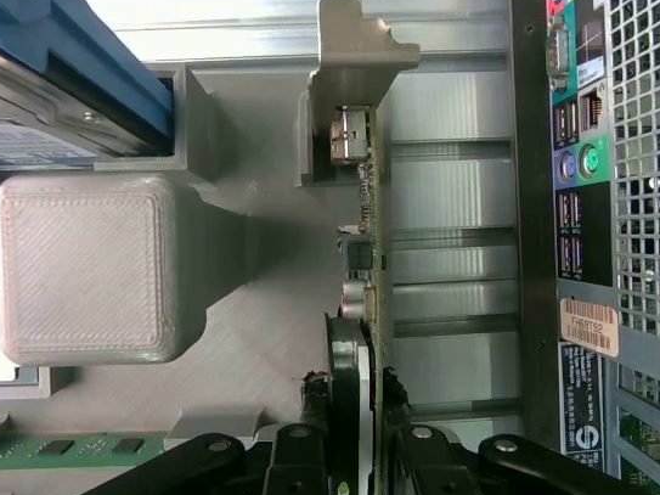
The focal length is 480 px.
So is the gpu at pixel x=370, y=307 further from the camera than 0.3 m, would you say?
no
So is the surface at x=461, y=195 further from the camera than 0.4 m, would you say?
no
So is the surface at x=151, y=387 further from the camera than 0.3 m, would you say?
no
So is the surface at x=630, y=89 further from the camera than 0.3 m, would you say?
no
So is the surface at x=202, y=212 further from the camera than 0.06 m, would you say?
yes
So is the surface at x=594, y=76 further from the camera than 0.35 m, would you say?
no
